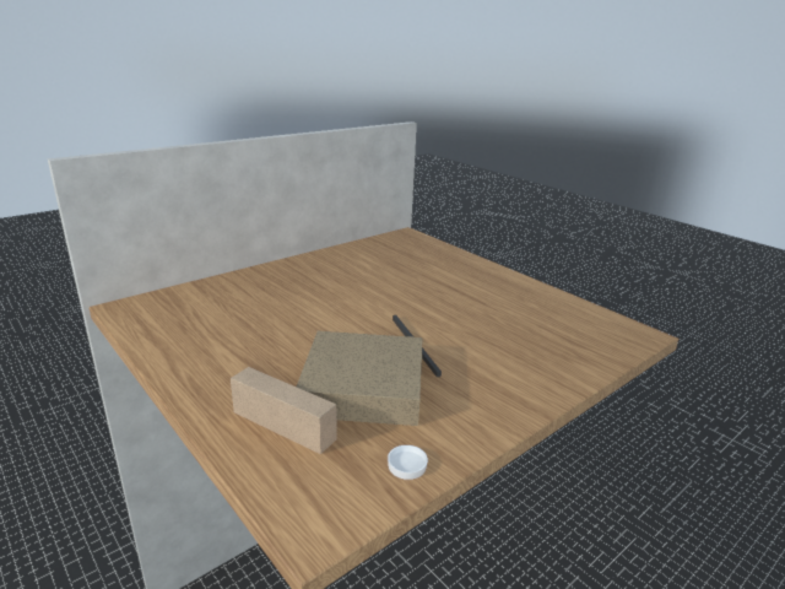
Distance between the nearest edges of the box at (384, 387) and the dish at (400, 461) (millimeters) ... 59
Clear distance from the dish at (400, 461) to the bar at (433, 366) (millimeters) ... 198
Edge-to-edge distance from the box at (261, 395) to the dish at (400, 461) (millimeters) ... 86
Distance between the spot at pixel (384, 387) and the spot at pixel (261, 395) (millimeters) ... 183
